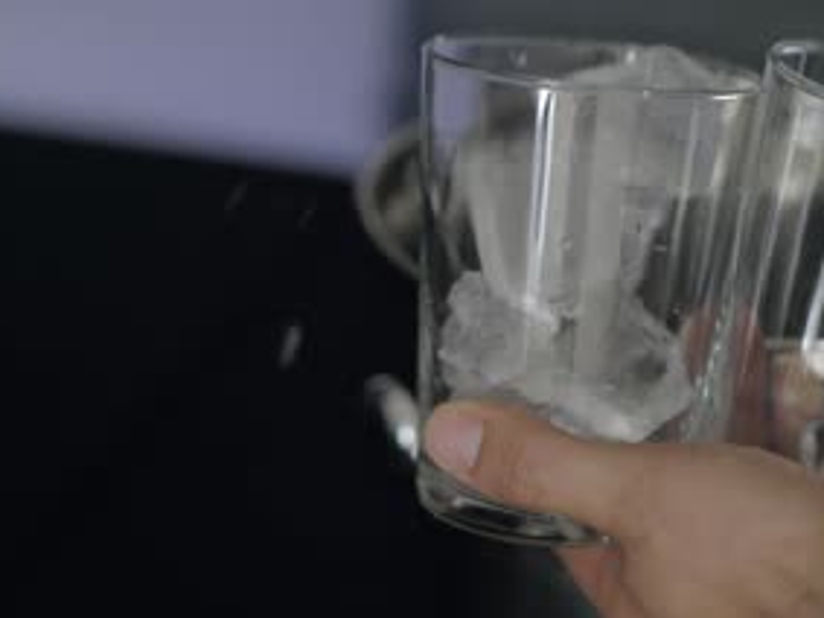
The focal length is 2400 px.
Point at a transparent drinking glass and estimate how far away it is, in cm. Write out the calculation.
Pixel: (572, 243)
Endpoints: (525, 540), (607, 45)
Size in pixels = √((607 − 525)² + (540 − 45)²) = 502 px
Actual size ≈ 12.1 cm
Depth = focal length × actual size / size in pixels = 2400 × 12.1 / 502 = 57.8 cm
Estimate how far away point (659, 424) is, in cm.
60.1
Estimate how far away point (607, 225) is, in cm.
56.9
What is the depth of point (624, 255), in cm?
57.5
